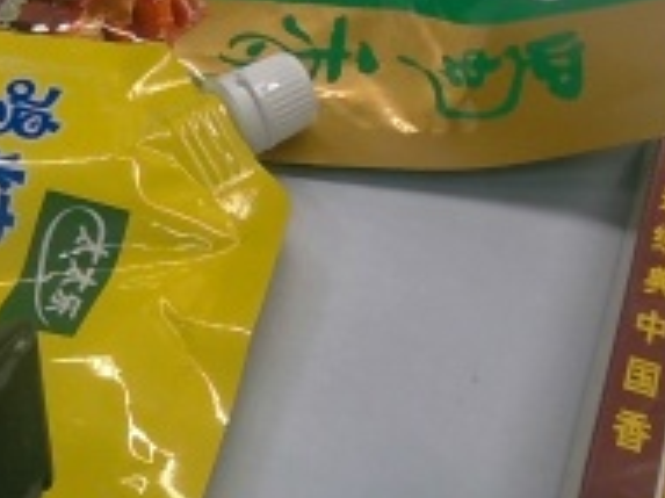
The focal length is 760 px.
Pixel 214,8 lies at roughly 9.0 inches from the camera.
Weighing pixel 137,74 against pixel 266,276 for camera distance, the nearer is pixel 266,276.
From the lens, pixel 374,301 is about 6.8 inches away.
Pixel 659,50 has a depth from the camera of 7.4 inches.
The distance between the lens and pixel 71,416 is 5.6 inches.
